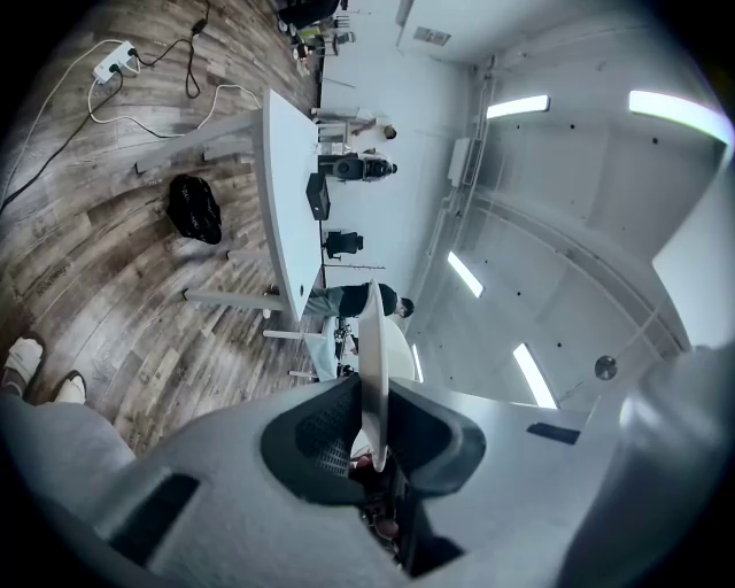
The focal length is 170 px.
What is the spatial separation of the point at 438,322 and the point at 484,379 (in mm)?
2483

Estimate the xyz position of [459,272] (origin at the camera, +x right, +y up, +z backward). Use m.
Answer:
(1.637, 0.346, -2.872)

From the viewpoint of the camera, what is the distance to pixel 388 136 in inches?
107.71

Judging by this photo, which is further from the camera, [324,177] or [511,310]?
[511,310]

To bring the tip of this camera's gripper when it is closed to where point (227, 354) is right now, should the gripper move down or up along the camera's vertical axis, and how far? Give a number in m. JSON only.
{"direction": "down", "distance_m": 0.457}

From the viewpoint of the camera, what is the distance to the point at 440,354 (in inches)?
201.73

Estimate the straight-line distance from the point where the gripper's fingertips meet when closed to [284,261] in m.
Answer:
0.62

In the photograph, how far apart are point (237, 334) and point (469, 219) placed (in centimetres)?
481.2

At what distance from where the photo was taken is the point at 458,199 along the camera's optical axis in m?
3.13

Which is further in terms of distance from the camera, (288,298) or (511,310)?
(511,310)

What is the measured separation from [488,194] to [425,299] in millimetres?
3202

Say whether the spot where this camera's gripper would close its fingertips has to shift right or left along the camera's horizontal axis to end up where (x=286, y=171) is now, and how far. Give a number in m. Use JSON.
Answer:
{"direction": "left", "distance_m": 0.302}

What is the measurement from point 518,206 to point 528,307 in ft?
5.33

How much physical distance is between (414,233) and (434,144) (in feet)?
6.93

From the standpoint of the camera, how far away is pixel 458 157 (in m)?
2.67

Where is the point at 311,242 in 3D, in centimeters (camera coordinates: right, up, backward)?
(-33.2, 29.1, -97.5)

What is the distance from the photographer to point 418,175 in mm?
3300

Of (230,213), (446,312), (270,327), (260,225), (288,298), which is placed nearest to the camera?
(288,298)

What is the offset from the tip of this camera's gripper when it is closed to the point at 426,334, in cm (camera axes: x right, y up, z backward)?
(213.7, -151.5, -596.6)

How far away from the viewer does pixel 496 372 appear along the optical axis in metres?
2.80

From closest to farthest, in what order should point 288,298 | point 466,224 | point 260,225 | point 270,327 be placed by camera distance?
point 288,298, point 260,225, point 270,327, point 466,224

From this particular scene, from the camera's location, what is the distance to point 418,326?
5520 mm

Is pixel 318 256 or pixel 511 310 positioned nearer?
pixel 318 256

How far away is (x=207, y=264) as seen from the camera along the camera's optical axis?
36.68 inches

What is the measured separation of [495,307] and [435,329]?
8.939ft

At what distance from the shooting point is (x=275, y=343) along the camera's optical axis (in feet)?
6.61

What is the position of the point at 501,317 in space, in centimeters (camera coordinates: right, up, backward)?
(254.7, -48.8, -282.7)
